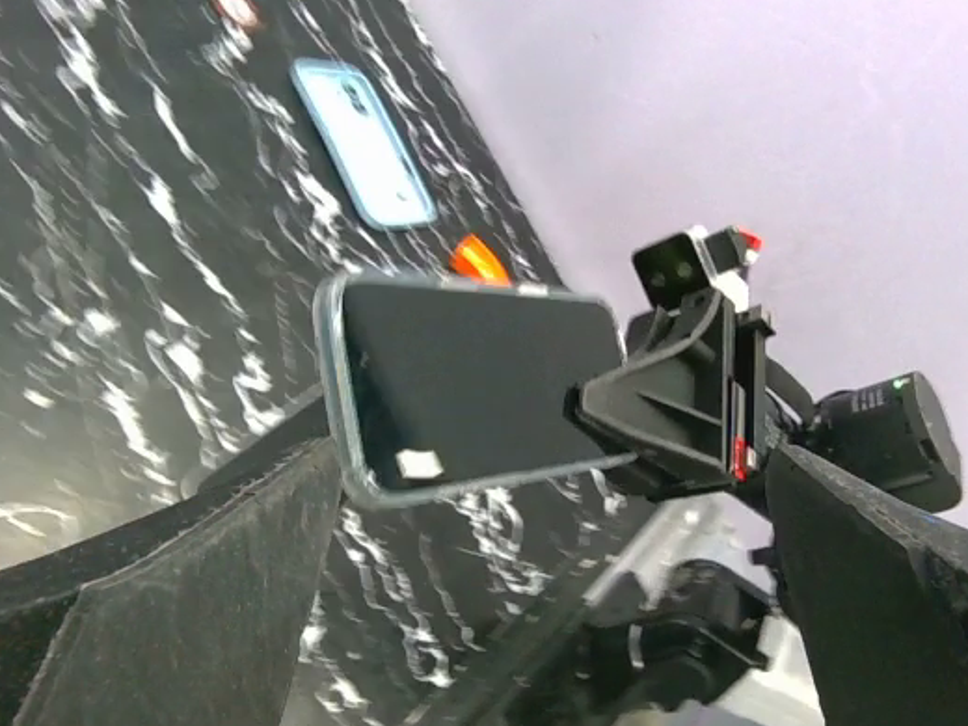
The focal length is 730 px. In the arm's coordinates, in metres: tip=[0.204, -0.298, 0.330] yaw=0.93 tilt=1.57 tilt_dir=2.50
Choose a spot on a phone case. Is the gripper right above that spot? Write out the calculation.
Phone case: at (468, 376)
Where the gripper would land: (43, 720)
Gap right in the image ≈ 0.028 m
Gap up in the image ≈ 0.077 m
Image right, in the arm's axes = (cos(yaw), sin(yaw)) = (cos(0.93), sin(0.93)) = (0.598, 0.802)
Image up, in the arm's axes = (-sin(yaw), cos(yaw)) = (-0.802, 0.598)
Move = gap right × image right + gap up × image up = 0.028 × (0.598, 0.802) + 0.077 × (-0.802, 0.598) = (-0.045, 0.069) m
Target = tip + move = (0.204, -0.298) + (-0.045, 0.069) = (0.159, -0.229) m
Distance to move = √((-0.045)² + 0.069²) = 0.082 m
Lined up (within 0.02 m)? 0.082 ≥ 0.02, so no
